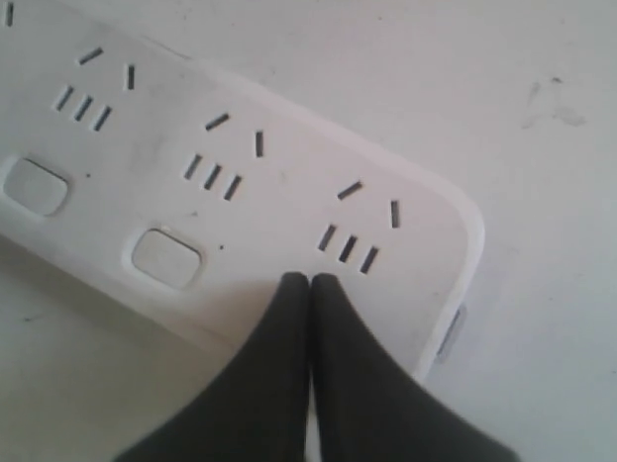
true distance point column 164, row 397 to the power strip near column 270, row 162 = 7 cm.
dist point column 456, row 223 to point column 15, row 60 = 13 cm.
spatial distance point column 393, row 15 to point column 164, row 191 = 9 cm.
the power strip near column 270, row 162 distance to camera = 13 cm.
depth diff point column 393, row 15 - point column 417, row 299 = 2 cm.
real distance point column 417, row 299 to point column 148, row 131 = 8 cm.
